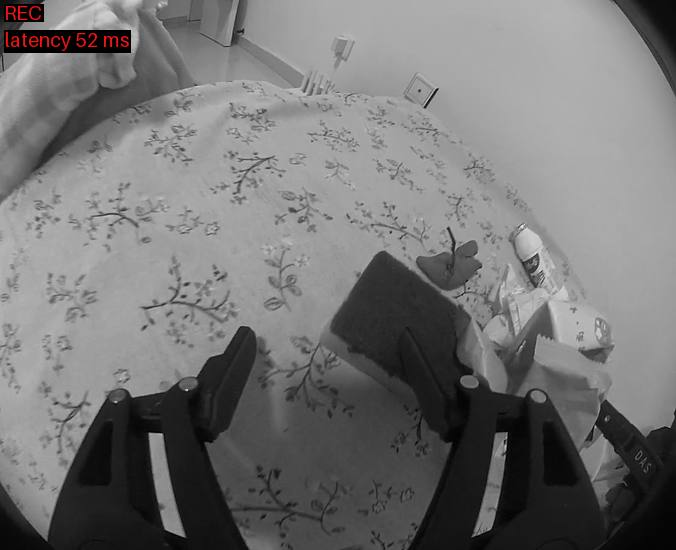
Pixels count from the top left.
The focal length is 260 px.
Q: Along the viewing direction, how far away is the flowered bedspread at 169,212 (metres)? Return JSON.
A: {"estimate_m": 0.143}
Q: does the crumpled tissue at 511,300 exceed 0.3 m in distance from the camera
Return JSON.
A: {"estimate": false}
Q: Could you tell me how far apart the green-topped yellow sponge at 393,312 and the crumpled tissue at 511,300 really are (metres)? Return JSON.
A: {"estimate_m": 0.108}
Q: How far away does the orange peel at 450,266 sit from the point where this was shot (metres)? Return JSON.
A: {"estimate_m": 0.181}
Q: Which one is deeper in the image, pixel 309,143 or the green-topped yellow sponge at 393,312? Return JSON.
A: {"estimate": "pixel 309,143"}
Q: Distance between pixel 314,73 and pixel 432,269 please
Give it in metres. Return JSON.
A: {"estimate_m": 1.032}
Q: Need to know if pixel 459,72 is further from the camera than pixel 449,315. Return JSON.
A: {"estimate": true}
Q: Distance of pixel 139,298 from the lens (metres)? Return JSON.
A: {"estimate_m": 0.115}
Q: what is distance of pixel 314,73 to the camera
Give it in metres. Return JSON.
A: {"estimate_m": 0.843}
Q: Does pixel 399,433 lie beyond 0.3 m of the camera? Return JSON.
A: {"estimate": false}
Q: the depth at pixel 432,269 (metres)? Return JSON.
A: {"estimate_m": 0.183}
